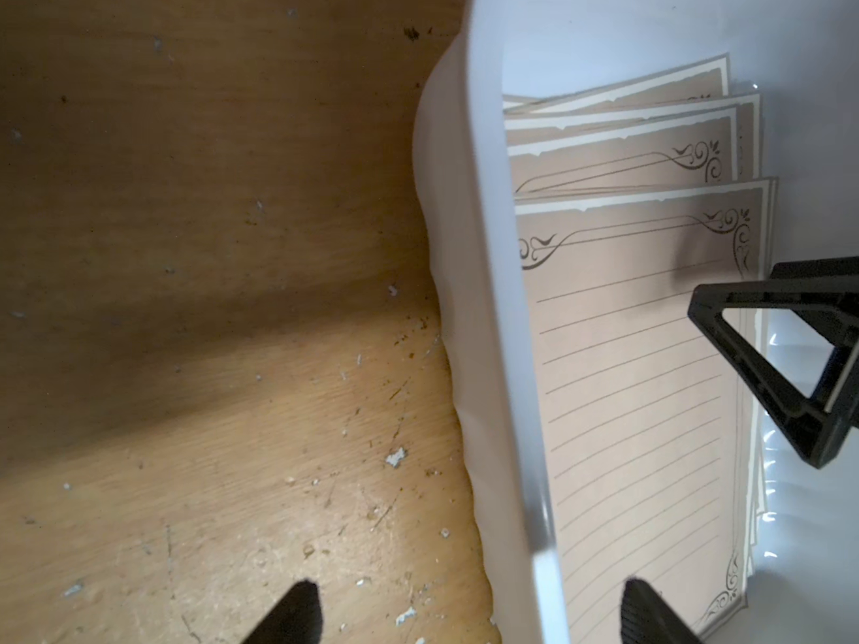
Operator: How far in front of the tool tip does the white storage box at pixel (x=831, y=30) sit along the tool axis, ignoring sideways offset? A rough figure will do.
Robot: 6in
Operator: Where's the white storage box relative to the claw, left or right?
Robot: Right
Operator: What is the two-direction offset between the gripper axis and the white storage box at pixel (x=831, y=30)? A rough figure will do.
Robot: Right by 6in, up by 5in
